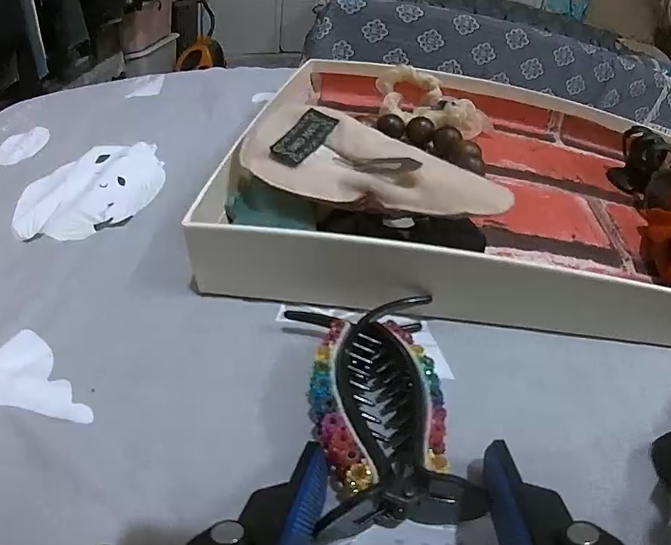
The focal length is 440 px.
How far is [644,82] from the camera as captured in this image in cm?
123.4

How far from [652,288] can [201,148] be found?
0.267 metres

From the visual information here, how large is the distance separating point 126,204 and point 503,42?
4.671 feet

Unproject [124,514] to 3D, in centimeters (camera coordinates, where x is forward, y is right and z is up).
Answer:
(10.7, -6.8, -6.9)

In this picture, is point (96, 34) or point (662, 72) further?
point (96, 34)

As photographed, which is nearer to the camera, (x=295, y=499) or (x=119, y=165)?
(x=295, y=499)

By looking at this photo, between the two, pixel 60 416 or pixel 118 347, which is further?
pixel 118 347

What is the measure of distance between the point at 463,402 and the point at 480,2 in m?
3.264

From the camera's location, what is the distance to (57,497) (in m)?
0.108

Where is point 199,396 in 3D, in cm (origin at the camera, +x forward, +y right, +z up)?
(14.1, -4.8, -4.0)

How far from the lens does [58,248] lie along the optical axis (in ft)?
0.652

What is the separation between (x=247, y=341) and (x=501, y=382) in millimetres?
95

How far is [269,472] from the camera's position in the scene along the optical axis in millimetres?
121

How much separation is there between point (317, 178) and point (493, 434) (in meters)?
0.121

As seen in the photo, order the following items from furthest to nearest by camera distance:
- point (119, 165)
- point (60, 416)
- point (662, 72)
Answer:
point (662, 72)
point (119, 165)
point (60, 416)

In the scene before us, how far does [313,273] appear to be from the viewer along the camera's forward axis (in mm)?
160

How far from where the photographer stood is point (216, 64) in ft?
9.041

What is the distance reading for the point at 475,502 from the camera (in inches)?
3.80

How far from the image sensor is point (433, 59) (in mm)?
1314

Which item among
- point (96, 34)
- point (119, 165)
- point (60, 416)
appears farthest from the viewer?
point (96, 34)

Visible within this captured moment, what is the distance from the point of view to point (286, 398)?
0.464 feet

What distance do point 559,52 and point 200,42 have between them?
7.862ft

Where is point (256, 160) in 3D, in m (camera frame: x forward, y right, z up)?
(0.187, -0.036, 0.050)
